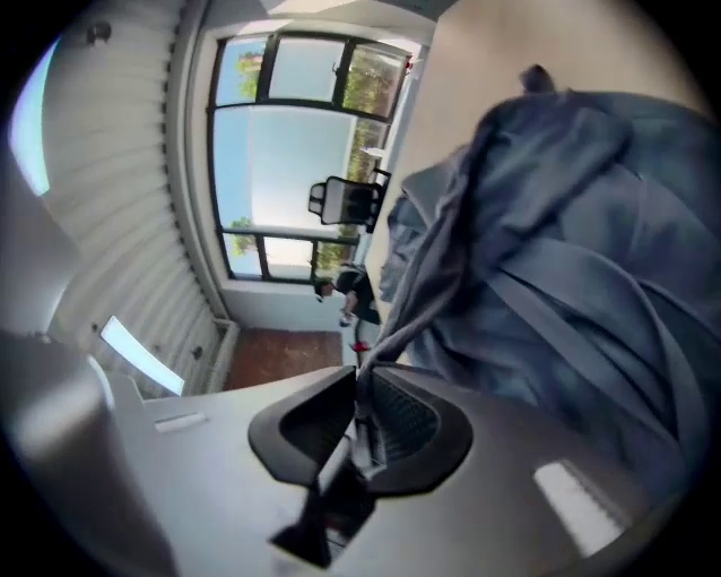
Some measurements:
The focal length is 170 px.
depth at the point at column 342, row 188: 1.51 meters
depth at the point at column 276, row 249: 2.42 meters
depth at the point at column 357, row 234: 2.47 meters
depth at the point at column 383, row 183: 1.53 meters
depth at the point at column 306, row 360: 3.01 meters
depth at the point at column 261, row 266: 2.54 meters
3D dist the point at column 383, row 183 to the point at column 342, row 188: 0.41 meters
